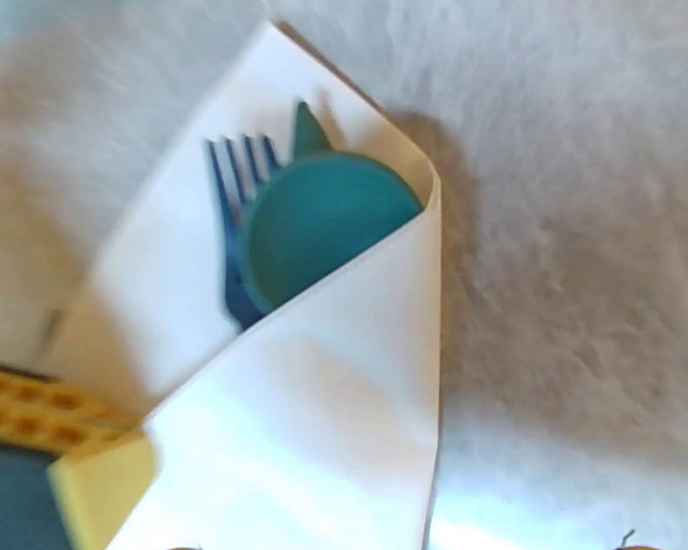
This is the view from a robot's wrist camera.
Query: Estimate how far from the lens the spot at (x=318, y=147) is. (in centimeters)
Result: Approx. 14 centimeters.
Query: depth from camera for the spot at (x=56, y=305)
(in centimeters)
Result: Approx. 18 centimeters.
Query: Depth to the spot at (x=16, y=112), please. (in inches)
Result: Approx. 7 inches.
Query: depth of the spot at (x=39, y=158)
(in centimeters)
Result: Approx. 18 centimeters.
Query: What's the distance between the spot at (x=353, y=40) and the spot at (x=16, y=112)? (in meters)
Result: Approx. 0.13 meters.
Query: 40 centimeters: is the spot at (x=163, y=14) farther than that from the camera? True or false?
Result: False.
